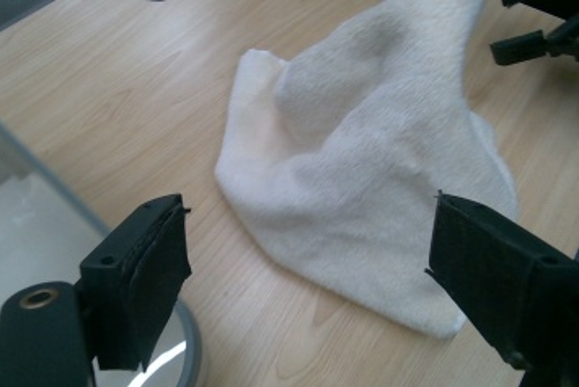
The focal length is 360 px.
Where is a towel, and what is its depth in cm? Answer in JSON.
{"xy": [354, 133], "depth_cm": 20.1}
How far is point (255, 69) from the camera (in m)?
0.343
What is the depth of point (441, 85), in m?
0.174
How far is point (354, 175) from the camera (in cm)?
20.5
